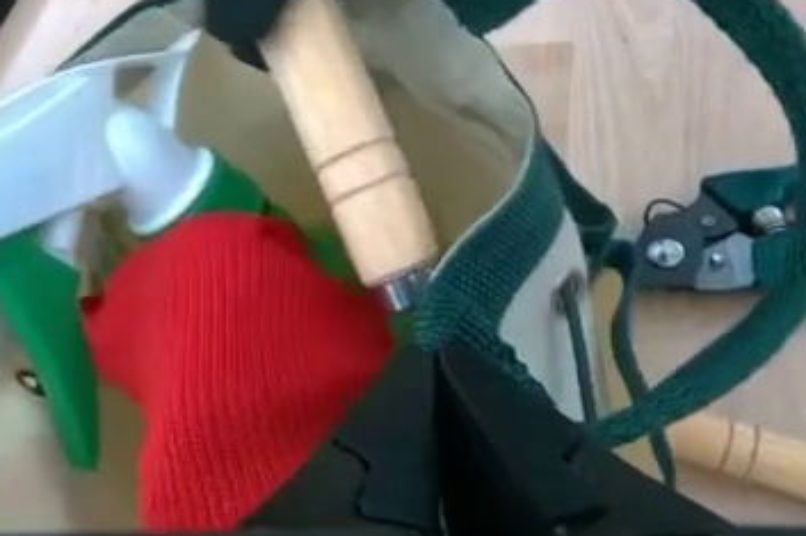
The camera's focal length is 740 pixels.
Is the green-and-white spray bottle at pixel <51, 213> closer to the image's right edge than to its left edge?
No.
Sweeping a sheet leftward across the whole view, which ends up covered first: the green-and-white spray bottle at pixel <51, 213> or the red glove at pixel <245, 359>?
The red glove.
